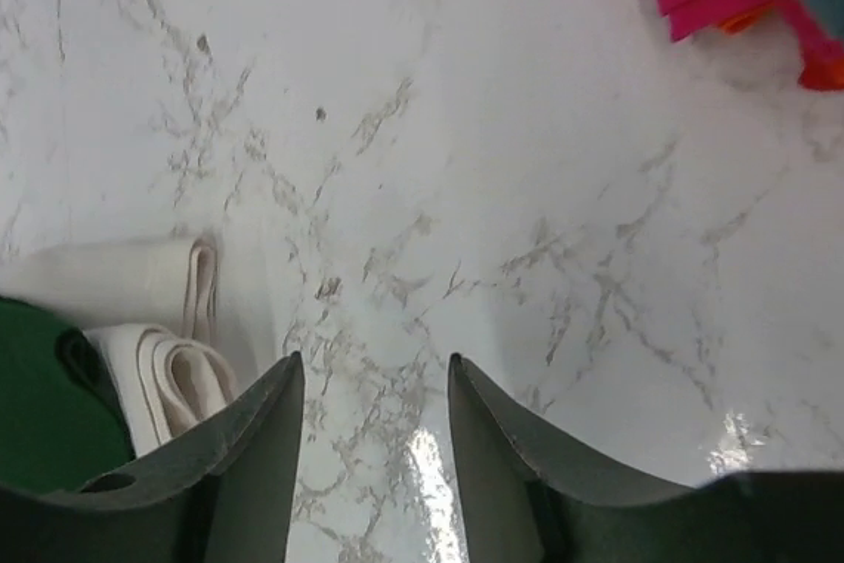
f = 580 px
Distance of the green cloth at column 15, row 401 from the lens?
That's 28.5 cm.
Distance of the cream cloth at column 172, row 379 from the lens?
That's 23.0 cm.
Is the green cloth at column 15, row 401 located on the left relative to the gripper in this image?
Yep.
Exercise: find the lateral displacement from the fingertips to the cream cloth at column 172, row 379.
Something like 8.1 cm to the left.
